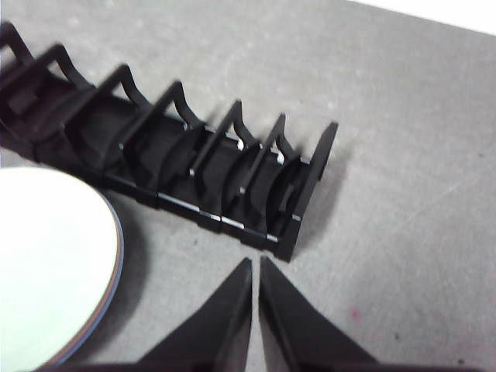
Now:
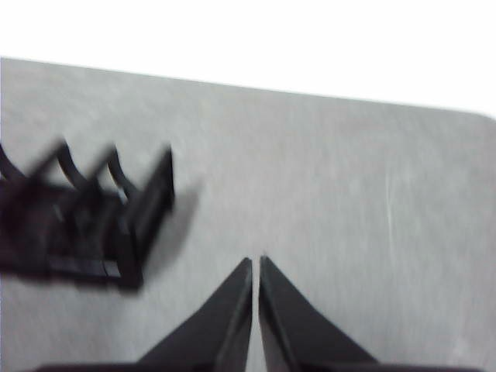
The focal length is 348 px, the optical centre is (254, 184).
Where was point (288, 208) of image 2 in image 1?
[441, 197]
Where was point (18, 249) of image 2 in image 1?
[200, 204]
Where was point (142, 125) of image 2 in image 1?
[295, 62]
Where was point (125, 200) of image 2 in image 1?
[282, 162]
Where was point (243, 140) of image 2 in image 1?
[401, 97]
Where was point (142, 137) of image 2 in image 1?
[294, 79]
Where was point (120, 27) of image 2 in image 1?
out of view
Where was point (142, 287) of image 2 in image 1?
[292, 257]
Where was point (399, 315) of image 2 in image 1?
out of view
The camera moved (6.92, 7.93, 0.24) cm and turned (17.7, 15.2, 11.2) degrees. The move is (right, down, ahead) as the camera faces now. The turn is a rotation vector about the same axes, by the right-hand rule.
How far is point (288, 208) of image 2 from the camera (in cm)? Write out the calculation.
In image 1: (441, 197)
Lens distortion: small
Without the rotation = (441, 197) rotated by (-17.7, -15.2, -11.2) degrees = (349, 275)
Shift in y = 275 - 208 = 67 px
Pixels from centre = 275 - 184 = 91 px
Depth = (focal length * move down - pixels from centre * move ahead) / shift = (348 * 7.93 - 91 * 0.24) / 67 = (2759.64 - 21.84) / 67 = 2737.8 / 67 = 40.9 cm
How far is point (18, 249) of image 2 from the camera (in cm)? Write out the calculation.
In image 1: (200, 204)
Lens distortion: small
Without the rotation = (200, 204) rotated by (-17.7, -15.2, -11.2) degrees = (108, 346)
Shift in y = 346 - 249 = 97 px
Pixels from centre = 346 - 184 = 162 px
Depth = (focal length * move down - pixels from centre * move ahead) / shift = (348 * 7.93 - 162 * 0.24) / 97 = (2759.64 - 38.88) / 97 = 2720.76 / 97 = 28.0 cm
